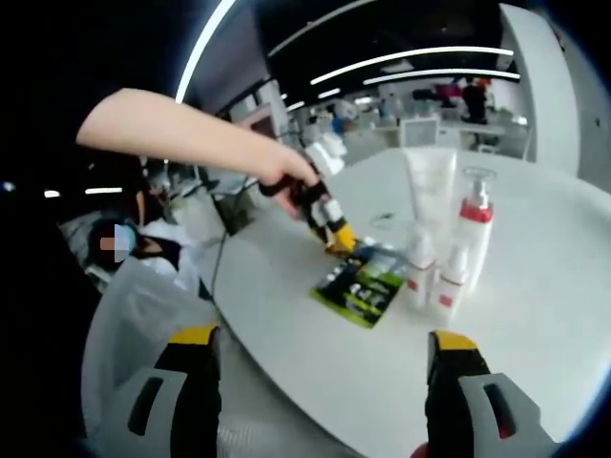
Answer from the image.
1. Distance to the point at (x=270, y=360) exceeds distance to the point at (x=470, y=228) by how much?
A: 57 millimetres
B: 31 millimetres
A
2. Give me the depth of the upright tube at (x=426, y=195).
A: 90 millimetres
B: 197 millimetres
B
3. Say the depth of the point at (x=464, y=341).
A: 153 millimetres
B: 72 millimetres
B
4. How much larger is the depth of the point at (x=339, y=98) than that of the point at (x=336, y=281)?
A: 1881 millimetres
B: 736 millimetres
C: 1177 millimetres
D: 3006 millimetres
D
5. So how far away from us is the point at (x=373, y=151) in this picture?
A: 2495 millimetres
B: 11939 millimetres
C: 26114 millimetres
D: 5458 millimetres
A
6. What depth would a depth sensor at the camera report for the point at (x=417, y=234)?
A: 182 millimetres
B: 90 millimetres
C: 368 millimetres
A
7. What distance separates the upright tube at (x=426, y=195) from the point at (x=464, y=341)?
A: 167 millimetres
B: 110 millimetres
A
